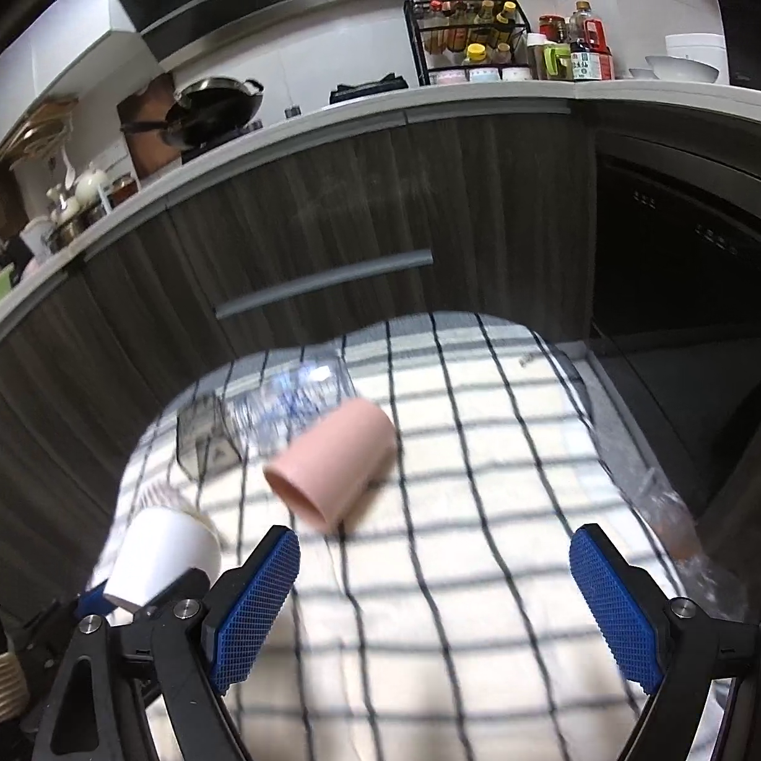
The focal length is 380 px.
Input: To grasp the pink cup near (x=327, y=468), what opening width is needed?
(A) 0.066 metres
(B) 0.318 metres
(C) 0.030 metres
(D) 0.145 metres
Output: A
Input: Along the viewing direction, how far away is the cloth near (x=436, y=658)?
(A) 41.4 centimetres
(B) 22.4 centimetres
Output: B
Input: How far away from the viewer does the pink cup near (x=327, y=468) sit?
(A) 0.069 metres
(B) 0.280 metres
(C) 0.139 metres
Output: B
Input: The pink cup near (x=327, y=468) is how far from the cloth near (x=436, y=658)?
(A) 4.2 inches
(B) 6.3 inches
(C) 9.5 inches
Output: B
